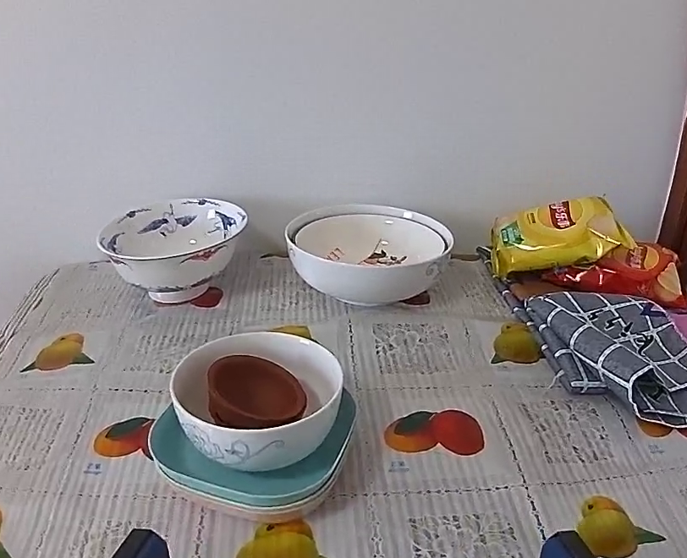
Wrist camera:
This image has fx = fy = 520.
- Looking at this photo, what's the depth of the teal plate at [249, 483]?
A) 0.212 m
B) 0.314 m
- B
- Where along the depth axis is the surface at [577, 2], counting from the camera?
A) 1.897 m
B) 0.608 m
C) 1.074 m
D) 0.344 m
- B
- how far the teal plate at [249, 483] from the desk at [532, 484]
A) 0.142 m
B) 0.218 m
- B
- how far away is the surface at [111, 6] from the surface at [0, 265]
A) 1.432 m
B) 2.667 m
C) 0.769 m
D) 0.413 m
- D
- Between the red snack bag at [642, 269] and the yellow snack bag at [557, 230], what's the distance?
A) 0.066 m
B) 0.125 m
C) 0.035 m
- B
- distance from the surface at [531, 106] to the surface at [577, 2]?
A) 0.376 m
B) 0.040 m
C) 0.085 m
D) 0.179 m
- D
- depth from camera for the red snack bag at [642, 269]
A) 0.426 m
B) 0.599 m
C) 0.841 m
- B
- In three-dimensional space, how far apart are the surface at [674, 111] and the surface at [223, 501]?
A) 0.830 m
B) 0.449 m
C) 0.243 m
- A
